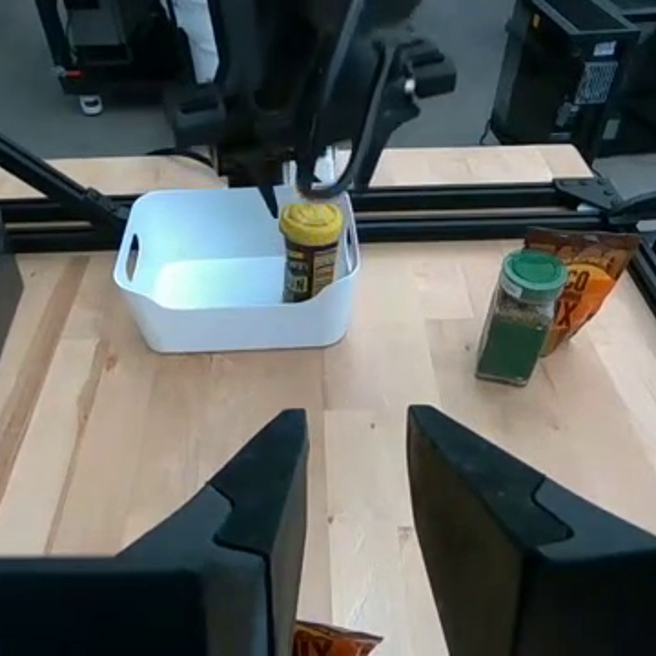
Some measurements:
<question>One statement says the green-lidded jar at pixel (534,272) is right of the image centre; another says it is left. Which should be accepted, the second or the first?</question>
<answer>the first</answer>
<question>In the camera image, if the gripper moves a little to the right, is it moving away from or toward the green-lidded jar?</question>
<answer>toward</answer>
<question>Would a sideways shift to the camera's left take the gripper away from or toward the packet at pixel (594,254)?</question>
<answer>away from</answer>
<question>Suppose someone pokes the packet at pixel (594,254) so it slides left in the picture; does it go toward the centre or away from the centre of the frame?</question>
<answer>toward the centre</answer>
